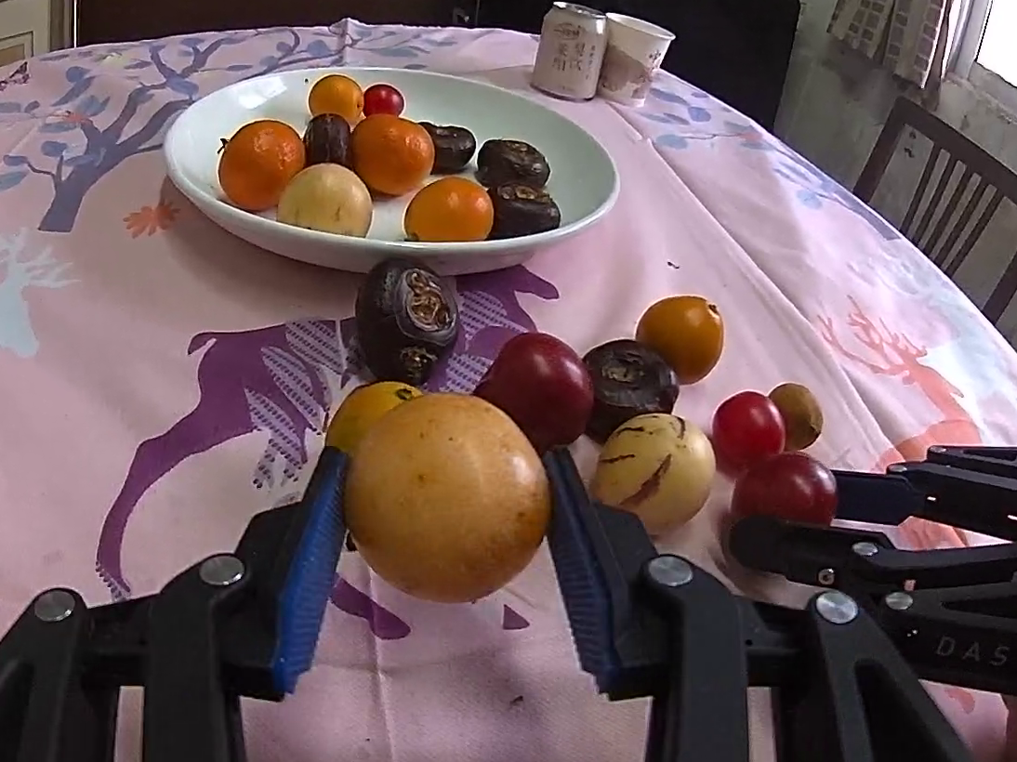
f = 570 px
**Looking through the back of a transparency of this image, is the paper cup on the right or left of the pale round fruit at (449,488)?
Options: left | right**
left

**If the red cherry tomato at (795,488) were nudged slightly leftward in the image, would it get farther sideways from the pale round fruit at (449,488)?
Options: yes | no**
no

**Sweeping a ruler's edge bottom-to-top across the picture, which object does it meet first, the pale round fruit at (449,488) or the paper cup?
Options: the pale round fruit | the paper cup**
the pale round fruit

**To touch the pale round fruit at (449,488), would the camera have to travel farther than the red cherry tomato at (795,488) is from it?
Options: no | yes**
no

